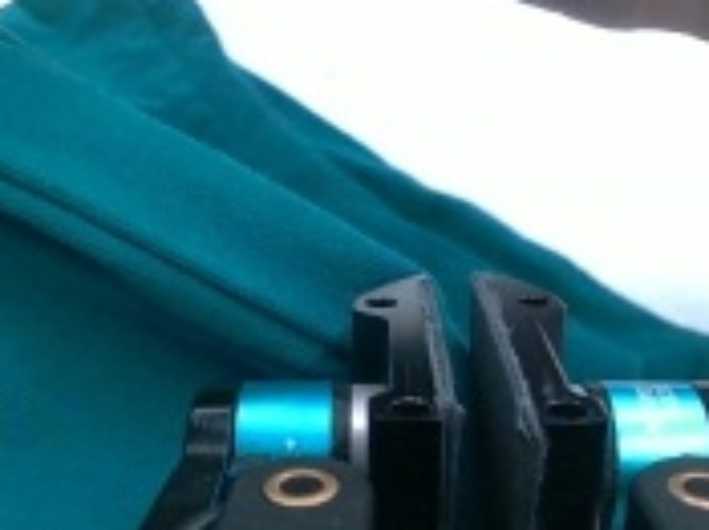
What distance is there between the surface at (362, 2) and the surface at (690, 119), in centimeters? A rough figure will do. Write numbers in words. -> eleven centimetres
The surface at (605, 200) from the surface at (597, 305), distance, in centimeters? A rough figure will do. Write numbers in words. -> six centimetres
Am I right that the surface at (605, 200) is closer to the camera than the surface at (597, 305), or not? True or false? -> false
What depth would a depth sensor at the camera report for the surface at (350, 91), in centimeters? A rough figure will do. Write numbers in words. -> twenty-six centimetres
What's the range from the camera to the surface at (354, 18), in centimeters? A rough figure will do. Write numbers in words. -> twenty-nine centimetres
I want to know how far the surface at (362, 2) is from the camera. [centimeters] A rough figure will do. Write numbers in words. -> twenty-nine centimetres
